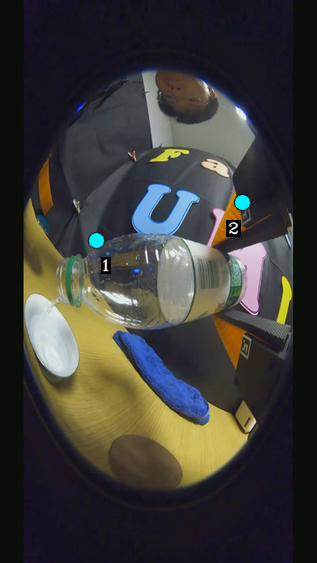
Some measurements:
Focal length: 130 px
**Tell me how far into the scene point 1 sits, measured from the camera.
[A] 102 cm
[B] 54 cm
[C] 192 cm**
[B] 54 cm

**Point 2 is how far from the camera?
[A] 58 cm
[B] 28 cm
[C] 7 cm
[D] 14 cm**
[C] 7 cm

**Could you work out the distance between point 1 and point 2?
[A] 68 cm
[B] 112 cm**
[A] 68 cm

